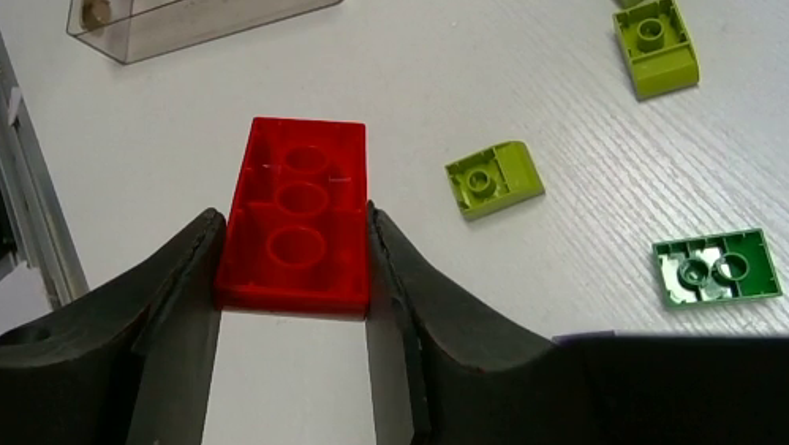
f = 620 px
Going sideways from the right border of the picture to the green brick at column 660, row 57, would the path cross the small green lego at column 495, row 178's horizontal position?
No.
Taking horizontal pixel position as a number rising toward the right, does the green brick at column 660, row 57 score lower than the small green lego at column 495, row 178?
No.
